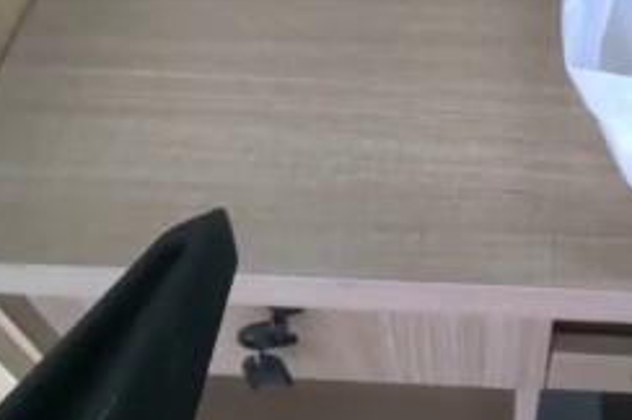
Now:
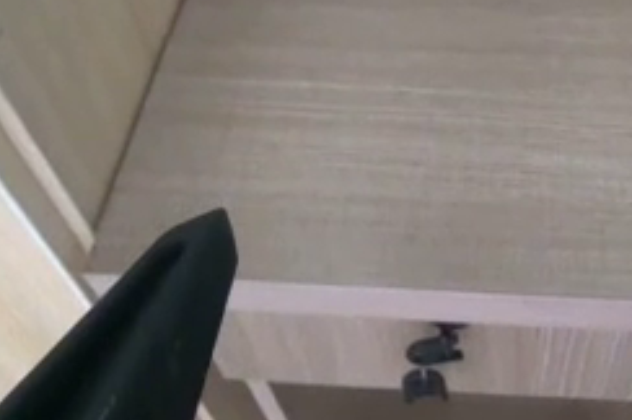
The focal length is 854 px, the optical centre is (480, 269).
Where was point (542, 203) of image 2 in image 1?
[369, 188]
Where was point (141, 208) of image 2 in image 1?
out of view
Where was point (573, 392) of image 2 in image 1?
[430, 378]
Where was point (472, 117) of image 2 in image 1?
[310, 105]
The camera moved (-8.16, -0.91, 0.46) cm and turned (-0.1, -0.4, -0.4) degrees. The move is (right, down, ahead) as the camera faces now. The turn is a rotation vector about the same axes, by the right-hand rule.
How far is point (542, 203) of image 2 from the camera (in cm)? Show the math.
Same point in image 1: (369, 188)
Lens distortion: small
Without the rotation = (369, 188) rotated by (0.1, 0.4, 0.4) degrees = (376, 186)
Shift in x = 376 - 542 = -166 px
Pixels from centre = 376 - 480 = -104 px
Depth = (focal length × move right - pixels from centre × move ahead) / shift = (854 × (-8.16) - (-104) × 0.46) / (-166) = (-6968.64 - (-47.84)) / (-166) = -6920.8 / (-166) = 41.7 cm
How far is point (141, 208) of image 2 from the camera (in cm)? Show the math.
Same point in image 1: out of view, so can't triangulate
Depth ≈ 40.8 cm
